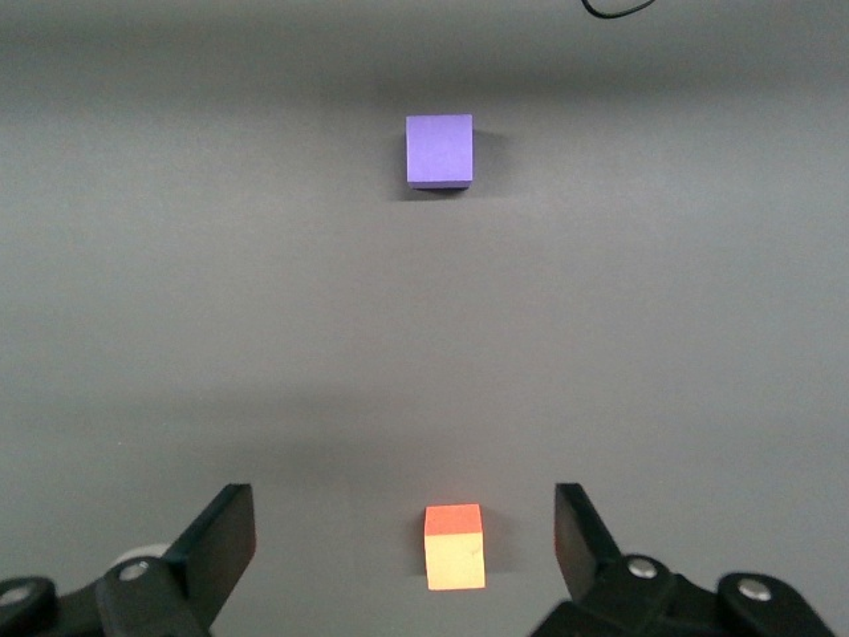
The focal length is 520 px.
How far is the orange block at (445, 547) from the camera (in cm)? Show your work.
True size ≈ 5.9 cm
Endpoints: (425, 549), (482, 546)
Size in pixels = √((482 - 425)² + (549 - 546)²) = 57 px
Depth = focal length × true size / size in pixels = 520 × 5.9 / 57 = 53.8 cm
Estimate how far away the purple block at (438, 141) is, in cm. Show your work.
True size ≈ 6.4 cm
Endpoints: (438, 116), (440, 188)
Size in pixels = √((440 - 438)² + (188 - 116)²) = 72 px
Depth = focal length × true size / size in pixels = 520 × 6.4 / 72 = 46.2 cm
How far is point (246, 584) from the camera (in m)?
0.607
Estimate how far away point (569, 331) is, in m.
0.551
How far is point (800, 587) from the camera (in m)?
0.584
